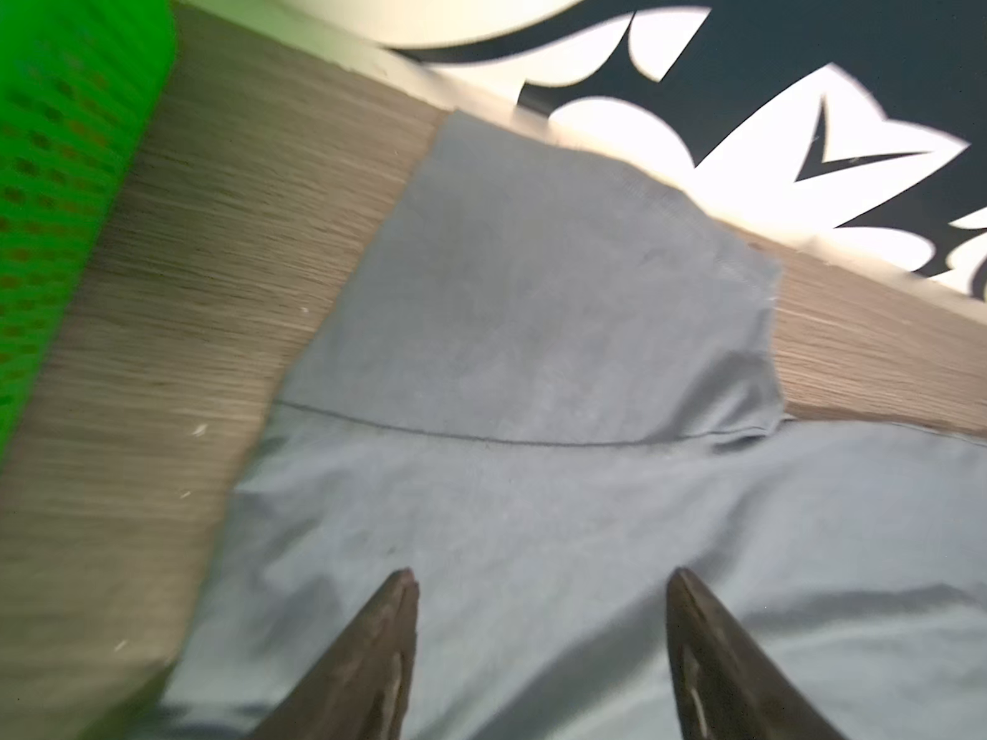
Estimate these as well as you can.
### how far ahead along the gripper direction is the green basket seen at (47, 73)
Answer in millimetres. No need to be exact. Leave out the unit.
67

### How far is the green basket displaced sideways from the gripper fingers? Answer in millimetres. No need to be exact. Leave out the unit. Count right as positive.
-124

